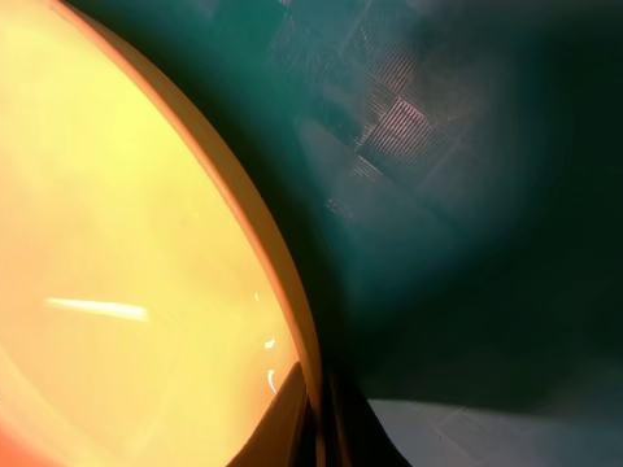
the point at (462,39) z distance from camera - 6.5cm
true distance the point at (25,322) to the point at (151,428) - 5.5cm
the point at (25,322) camera range - 13.8cm
the point at (165,56) / the point at (386,164) distance - 5.1cm
the point at (462,39)–the point at (192,244) distance - 7.1cm
